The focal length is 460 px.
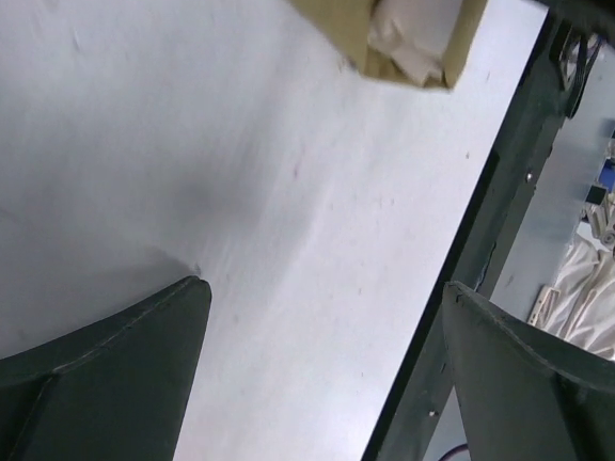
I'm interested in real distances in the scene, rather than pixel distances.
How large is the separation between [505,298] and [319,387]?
0.357m

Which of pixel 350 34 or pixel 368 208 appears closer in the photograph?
pixel 350 34

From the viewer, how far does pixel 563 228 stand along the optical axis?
68.2 cm

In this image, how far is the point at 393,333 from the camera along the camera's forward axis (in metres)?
0.307

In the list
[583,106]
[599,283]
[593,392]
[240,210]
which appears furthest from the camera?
[599,283]

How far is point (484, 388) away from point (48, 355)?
9.0 centimetres

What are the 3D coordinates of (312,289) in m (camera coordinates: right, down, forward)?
(0.003, 0.027, 0.213)

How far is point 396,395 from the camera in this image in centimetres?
36.5

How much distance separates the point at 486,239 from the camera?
0.393 metres

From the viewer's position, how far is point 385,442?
37.4 centimetres

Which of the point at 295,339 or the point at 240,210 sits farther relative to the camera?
the point at 295,339

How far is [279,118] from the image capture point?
0.528 ft

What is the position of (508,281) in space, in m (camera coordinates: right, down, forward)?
(0.231, 0.058, 0.512)

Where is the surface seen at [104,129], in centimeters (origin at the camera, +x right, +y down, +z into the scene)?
(-5.0, -2.5, 11.8)

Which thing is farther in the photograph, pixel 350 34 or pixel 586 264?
pixel 586 264

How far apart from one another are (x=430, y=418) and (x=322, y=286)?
0.985 feet

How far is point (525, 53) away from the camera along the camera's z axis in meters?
0.318

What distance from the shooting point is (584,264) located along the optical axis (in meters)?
1.037

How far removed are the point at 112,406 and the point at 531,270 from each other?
24.02 inches

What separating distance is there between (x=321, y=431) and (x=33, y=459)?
0.747 feet

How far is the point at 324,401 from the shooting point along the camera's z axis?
0.262 metres

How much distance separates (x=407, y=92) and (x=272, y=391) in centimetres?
15.5

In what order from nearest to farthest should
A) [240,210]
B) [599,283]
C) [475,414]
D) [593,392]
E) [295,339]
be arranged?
[593,392], [475,414], [240,210], [295,339], [599,283]
